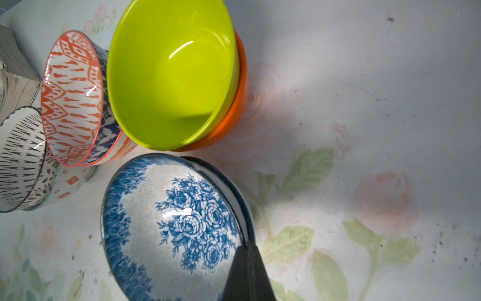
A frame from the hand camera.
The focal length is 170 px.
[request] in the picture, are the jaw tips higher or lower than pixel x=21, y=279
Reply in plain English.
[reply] The jaw tips are higher in the picture.
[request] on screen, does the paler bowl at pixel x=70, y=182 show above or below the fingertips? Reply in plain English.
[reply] The paler bowl at pixel x=70, y=182 appears above the fingertips in the picture.
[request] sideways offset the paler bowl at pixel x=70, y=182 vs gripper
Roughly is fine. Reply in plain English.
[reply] Just about 8 inches left.
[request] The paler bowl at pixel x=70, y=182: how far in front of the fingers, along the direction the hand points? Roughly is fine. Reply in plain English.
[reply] The paler bowl at pixel x=70, y=182: 4 inches.
